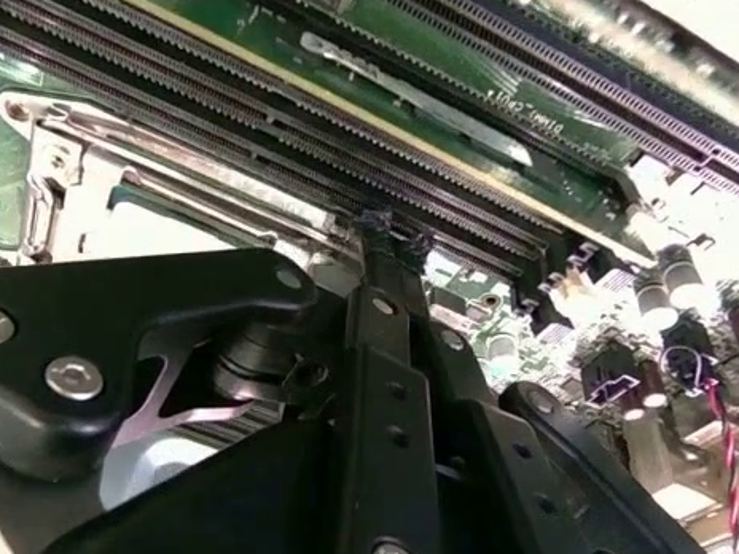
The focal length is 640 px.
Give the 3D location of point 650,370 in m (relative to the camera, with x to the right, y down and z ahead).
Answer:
(0.078, 0.026, 0.179)

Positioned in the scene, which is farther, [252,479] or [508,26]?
[508,26]

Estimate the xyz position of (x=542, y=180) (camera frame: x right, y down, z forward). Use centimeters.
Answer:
(3.2, -1.8, 11.9)

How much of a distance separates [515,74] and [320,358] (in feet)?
0.23

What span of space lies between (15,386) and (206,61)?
8.7 cm

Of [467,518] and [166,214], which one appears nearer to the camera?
[467,518]

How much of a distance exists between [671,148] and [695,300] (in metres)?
0.05

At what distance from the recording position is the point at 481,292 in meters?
0.17

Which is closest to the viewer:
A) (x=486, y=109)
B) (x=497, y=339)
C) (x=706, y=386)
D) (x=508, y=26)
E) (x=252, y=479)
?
(x=252, y=479)

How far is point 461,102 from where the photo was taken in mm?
133

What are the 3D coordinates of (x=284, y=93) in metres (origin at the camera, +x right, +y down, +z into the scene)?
(-0.018, -0.039, 0.133)

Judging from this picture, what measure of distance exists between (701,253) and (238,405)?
0.380ft

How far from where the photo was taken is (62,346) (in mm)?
73

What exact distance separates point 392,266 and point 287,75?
0.184ft

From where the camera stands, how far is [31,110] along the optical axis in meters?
0.14

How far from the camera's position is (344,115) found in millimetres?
133

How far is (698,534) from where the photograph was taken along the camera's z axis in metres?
0.18

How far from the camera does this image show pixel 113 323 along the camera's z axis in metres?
0.08

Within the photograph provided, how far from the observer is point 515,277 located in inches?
6.24

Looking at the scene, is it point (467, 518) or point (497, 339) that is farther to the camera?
point (497, 339)

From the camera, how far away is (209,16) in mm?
98

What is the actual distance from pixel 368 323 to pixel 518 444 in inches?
1.29

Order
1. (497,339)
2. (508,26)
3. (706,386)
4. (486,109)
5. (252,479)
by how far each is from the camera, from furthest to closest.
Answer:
1. (497,339)
2. (706,386)
3. (486,109)
4. (508,26)
5. (252,479)
